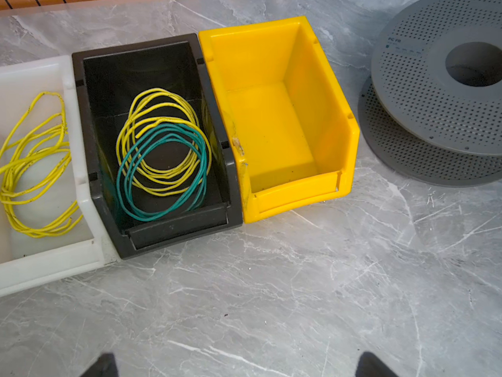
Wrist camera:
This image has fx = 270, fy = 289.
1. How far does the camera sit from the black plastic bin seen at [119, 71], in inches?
approx. 10.7 inches
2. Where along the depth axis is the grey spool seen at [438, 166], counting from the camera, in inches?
approx. 12.7 inches
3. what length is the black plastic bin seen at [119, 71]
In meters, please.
approx. 0.184 meters
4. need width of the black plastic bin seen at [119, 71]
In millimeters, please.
approx. 119 millimeters
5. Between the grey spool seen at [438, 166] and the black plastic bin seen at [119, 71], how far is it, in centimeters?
approx. 37.4 centimeters
